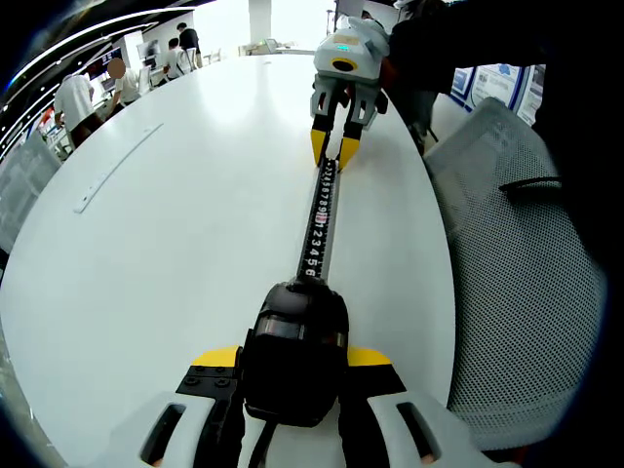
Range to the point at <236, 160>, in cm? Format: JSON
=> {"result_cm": 26.1}
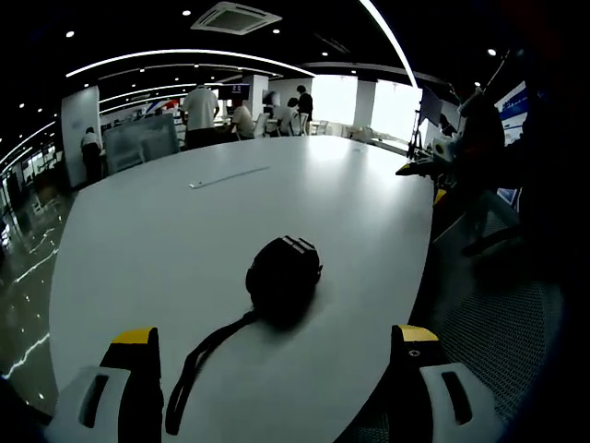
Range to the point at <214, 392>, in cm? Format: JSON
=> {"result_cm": 13.5}
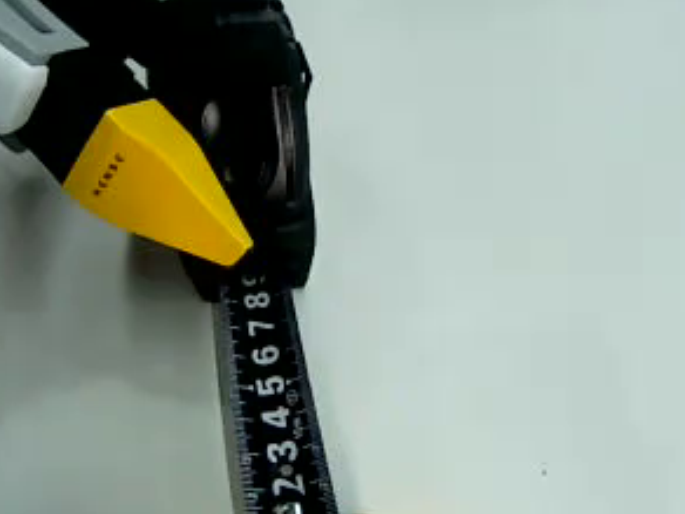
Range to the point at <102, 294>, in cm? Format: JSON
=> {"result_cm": 16.5}
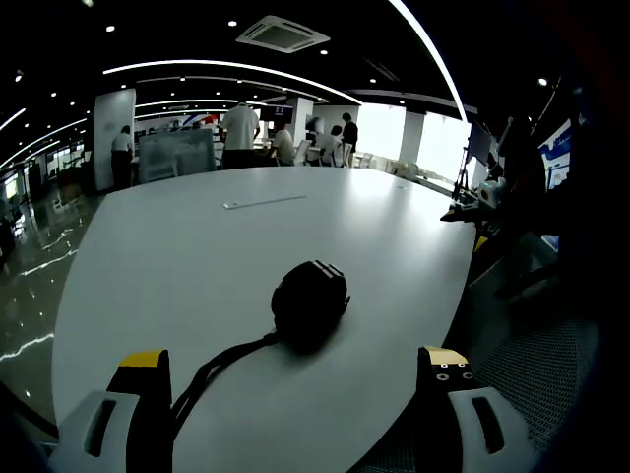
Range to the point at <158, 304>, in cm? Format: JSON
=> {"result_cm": 23.1}
